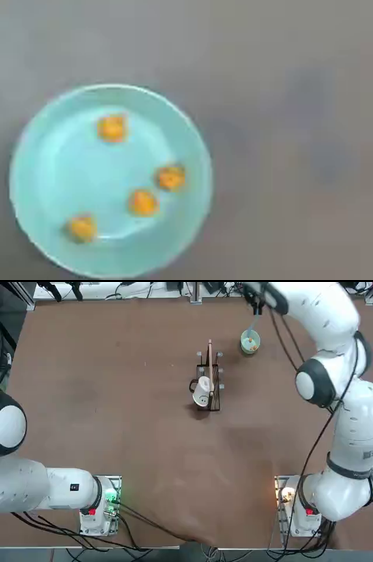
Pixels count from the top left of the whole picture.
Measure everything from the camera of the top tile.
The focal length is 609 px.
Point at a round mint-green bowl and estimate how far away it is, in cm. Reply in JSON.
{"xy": [110, 180], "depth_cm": 41.0}
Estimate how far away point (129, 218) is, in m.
0.417
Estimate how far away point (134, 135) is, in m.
0.410
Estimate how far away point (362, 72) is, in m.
0.461
